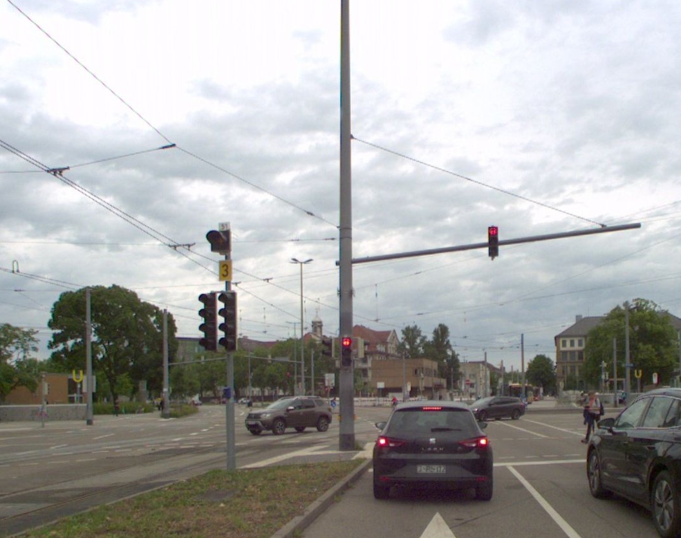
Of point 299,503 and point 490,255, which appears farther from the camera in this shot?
point 490,255

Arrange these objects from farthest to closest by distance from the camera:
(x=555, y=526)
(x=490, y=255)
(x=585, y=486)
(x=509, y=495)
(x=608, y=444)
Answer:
(x=490, y=255), (x=585, y=486), (x=509, y=495), (x=608, y=444), (x=555, y=526)

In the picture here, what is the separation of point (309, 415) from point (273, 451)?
10.3m

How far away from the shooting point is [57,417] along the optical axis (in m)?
54.7

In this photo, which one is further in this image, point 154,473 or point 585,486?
point 154,473

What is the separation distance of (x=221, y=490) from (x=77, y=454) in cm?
1225

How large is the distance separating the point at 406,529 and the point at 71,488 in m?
6.97

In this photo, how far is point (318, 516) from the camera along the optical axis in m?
7.28

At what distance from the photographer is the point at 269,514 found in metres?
7.09

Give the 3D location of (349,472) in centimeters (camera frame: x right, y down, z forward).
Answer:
(17, 357, 1072)

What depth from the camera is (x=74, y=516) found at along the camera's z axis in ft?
24.2

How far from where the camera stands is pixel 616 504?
8.09 metres

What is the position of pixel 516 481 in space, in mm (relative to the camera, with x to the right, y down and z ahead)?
(3105, 3629, 10332)

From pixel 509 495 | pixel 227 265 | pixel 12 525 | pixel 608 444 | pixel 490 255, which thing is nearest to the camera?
pixel 12 525

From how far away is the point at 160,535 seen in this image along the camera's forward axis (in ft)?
20.0

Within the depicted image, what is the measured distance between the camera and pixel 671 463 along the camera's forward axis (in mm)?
5925

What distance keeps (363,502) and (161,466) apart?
25.0ft

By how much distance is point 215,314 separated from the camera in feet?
38.7

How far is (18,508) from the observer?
874 cm

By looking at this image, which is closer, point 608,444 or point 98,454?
point 608,444

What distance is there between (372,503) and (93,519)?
3576 mm

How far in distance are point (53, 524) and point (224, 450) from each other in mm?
11881

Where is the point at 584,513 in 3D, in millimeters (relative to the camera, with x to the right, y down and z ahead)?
(3096, 3014, 7315)
